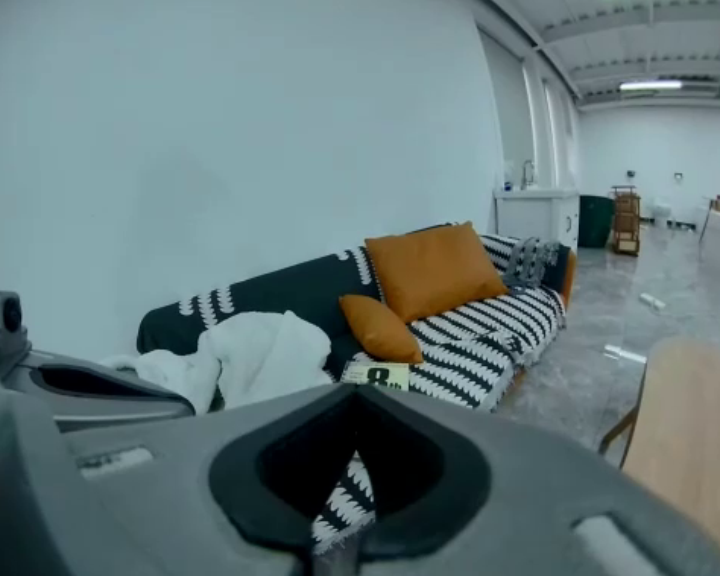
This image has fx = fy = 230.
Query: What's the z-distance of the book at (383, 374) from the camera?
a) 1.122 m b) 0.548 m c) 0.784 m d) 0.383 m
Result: b)
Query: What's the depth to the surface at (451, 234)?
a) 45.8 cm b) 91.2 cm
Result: b)
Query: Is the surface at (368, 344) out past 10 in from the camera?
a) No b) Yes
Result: b)
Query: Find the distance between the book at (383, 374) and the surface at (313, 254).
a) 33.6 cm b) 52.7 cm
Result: b)
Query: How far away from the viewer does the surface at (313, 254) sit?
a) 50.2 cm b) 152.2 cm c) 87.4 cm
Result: c)
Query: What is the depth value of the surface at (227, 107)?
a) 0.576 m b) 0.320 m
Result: a)
